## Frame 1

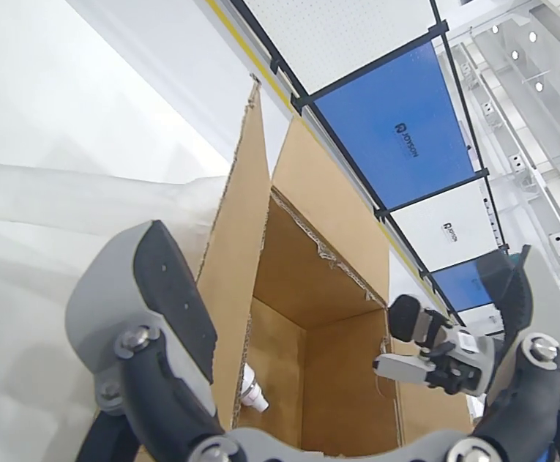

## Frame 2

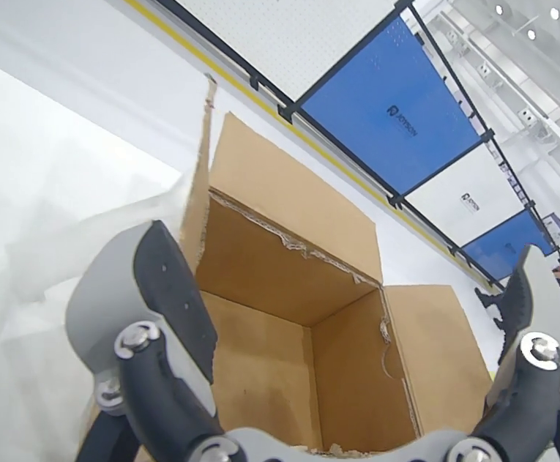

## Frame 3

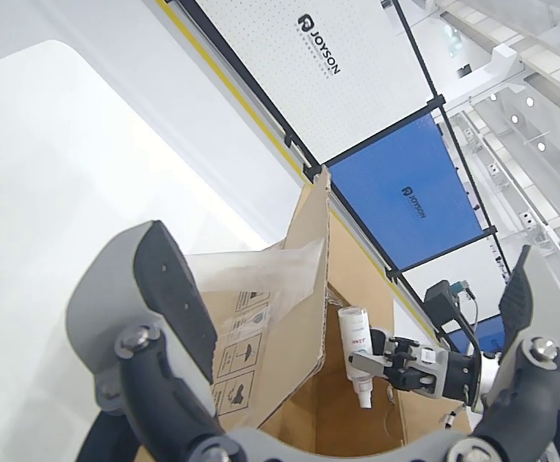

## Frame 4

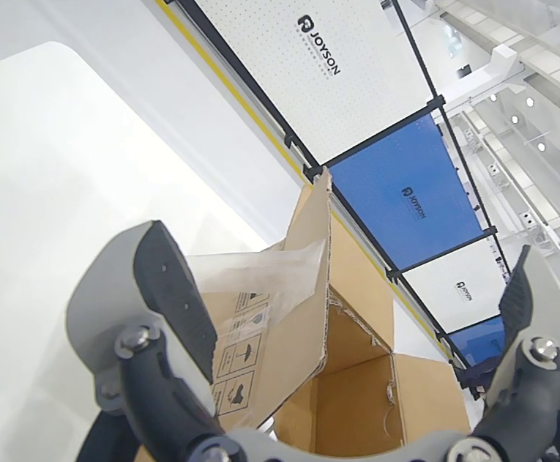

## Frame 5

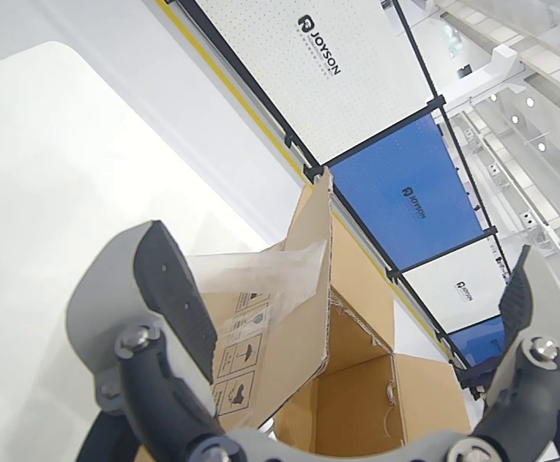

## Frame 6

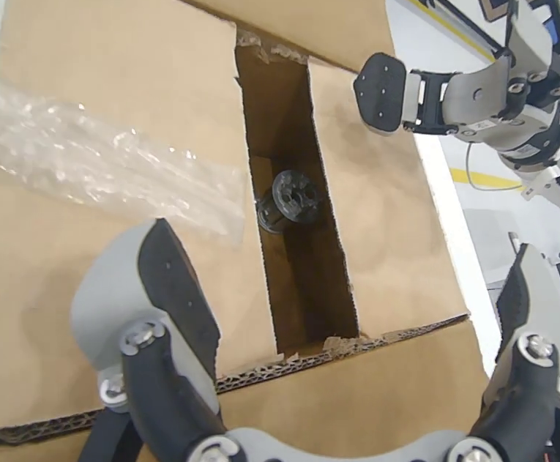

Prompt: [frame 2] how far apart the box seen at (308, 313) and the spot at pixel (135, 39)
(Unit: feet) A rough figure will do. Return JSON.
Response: {"answer_ft": 6}

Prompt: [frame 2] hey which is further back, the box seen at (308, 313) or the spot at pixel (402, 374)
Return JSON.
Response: {"answer": "box seen at (308, 313)"}

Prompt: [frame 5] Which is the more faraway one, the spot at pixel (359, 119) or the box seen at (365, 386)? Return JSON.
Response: {"answer": "spot at pixel (359, 119)"}

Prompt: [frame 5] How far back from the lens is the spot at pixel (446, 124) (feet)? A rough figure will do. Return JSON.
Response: {"answer_ft": 8}

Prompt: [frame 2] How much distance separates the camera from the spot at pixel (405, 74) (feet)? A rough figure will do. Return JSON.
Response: {"answer_ft": 8}

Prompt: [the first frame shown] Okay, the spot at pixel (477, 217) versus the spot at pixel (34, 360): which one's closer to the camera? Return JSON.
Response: {"answer": "spot at pixel (34, 360)"}

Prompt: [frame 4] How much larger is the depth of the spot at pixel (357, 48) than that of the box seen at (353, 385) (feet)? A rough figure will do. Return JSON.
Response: {"answer_ft": 5}

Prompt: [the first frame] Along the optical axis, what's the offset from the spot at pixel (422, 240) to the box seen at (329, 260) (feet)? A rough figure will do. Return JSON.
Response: {"answer_ft": -11}

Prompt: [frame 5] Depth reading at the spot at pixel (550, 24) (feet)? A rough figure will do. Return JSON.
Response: {"answer_ft": 17}

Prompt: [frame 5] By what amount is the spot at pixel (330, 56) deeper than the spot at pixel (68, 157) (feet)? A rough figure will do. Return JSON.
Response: {"answer_ft": 6}

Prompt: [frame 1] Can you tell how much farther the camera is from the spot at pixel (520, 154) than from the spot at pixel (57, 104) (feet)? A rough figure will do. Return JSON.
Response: {"answer_ft": 17}

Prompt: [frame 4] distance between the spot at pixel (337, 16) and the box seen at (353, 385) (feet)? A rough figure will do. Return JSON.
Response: {"answer_ft": 7}

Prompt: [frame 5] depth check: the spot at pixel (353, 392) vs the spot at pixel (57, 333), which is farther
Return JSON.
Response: {"answer": "spot at pixel (353, 392)"}

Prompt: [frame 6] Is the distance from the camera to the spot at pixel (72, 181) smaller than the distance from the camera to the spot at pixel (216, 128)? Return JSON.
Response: {"answer": true}

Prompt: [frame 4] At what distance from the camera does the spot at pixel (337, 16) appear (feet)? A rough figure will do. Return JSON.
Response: {"answer_ft": 7}

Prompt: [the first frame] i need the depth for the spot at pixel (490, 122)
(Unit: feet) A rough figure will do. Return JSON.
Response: {"answer_ft": 19}

